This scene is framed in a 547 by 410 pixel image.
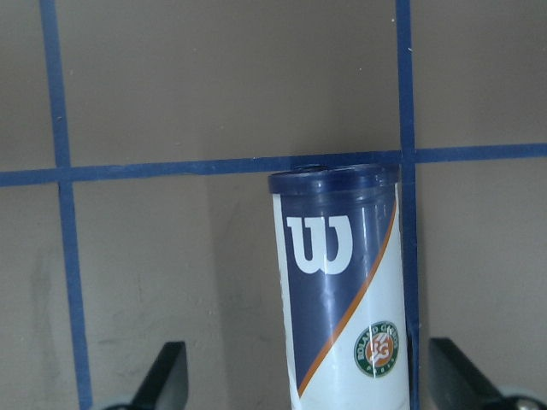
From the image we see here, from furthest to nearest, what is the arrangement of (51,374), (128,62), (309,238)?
(51,374) → (128,62) → (309,238)

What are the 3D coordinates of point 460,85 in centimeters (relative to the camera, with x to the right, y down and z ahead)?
(12.5, -8.1, 26.7)

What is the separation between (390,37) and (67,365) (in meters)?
0.317

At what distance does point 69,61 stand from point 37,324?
180mm

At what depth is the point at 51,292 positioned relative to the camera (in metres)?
0.273

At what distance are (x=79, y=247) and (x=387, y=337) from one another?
20.6cm

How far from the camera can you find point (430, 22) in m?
0.262

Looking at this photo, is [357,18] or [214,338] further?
[214,338]

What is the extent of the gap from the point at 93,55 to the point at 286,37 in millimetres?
126

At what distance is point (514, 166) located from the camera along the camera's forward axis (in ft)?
0.900

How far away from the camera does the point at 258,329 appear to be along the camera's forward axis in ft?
0.923

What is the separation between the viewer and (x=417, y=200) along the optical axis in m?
0.275

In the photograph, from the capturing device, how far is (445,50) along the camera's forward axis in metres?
0.264

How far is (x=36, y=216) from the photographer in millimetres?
267

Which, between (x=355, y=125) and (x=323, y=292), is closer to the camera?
(x=323, y=292)

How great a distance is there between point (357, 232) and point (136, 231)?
15.3 cm

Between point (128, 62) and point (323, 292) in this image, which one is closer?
point (323, 292)

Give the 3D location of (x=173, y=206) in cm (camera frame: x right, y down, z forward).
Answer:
(-6.8, 0.0, 27.0)

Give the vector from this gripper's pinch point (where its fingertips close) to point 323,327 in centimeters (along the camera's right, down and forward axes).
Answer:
(1.4, 0.7, 5.1)

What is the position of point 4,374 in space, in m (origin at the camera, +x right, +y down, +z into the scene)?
(-0.191, 0.119, 0.278)

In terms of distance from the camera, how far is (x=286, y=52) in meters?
0.261

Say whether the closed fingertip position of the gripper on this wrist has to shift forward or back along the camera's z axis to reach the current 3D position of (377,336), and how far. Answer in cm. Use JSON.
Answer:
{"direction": "forward", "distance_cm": 5.0}

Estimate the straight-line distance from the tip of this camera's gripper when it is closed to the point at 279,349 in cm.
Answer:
13.1

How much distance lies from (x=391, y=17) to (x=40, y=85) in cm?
23.4

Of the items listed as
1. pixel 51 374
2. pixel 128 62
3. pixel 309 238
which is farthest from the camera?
pixel 51 374

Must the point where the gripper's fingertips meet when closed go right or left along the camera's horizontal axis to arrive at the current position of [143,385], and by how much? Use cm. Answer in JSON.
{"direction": "left", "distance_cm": 5.1}

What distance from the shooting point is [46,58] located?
256mm
